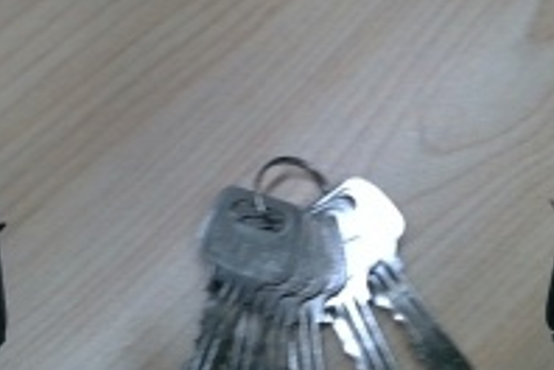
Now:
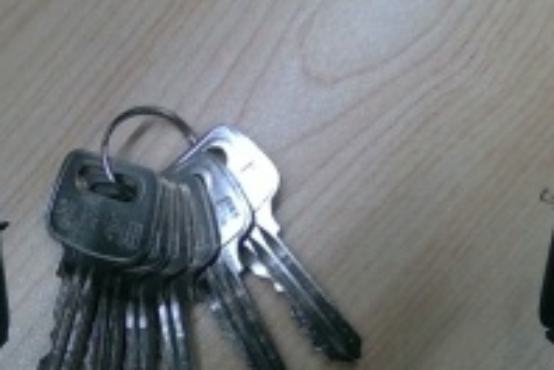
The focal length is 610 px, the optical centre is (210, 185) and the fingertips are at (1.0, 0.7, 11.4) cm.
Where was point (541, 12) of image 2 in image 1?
out of view
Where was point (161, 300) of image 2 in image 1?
[295, 319]
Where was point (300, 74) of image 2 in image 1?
[419, 143]
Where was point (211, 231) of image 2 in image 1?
[342, 263]
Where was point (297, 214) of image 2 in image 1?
[415, 258]
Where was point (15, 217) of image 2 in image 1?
[166, 240]
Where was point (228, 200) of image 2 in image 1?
[357, 239]
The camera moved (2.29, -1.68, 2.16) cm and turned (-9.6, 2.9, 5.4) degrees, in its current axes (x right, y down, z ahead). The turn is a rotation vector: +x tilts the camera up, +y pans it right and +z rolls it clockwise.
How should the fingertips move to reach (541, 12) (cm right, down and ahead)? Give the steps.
Same point in image 1: out of view, so can't triangulate
Depth by eye ≈ 12.4 cm
Right of the camera = (x − centre x) × depth / focal length = (541 − 210) × 12.4 / 610 = 6.7 cm
Down from the camera = (y − centre y) × depth / focal length = (12 − 185) × 12.4 / 610 = -3.5 cm
From the fingertips = (right, down, depth) − fingertips = (6.7, -3.5, 12.4) − (1.0, 0.7, 11.4) = (5.7, -4.2, 1.0) cm
Would the fingertips close on that exact spot? no
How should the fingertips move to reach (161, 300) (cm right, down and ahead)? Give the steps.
Same point in image 1: (295, 319)
Lens distortion: small
With the camera's turn undone = (295, 319) rotated by (9.6, -2.9, -5.4) degrees = (269, 208)
Shift in x = 269 − 161 = 108 px
Pixels from centre = 269 − 210 = 59 px
Depth = (focal length × move right − pixels from centre × move ahead) / shift = (610 × 2.29 − 59 × 2.16) / 108 = (1396.9 − 127.44) / 108 = 1269.46 / 108 = 11.8 cm
Right of the camera = (x − centre x) × depth / focal length = (161 − 210) × 11.8 / 610 = -0.9 cm
Down from the camera = (y − centre y) × depth / focal length = (300 − 185) × 11.8 / 610 = 2.2 cm
From the fingertips = (right, down, depth) − fingertips = (-0.9, 2.2, 11.8) − (1.0, 0.7, 11.4) = (-1.9, 1.5, 0.4) cm
Would the fingertips close on that exact spot? maybe
